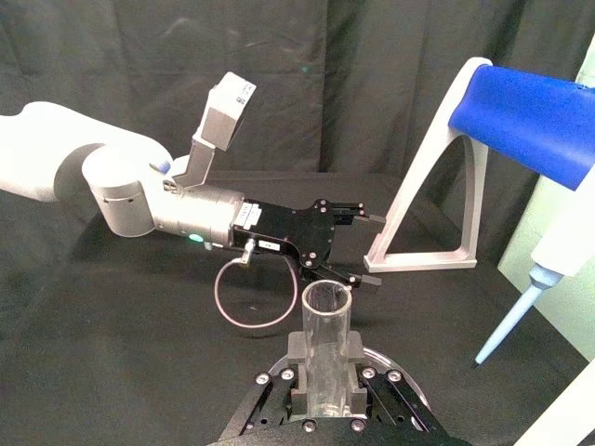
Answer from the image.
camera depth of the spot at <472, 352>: 405 mm
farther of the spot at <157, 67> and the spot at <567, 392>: the spot at <157, 67>
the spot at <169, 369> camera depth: 352 mm
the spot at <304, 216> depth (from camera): 375 mm
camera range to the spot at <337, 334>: 126 mm
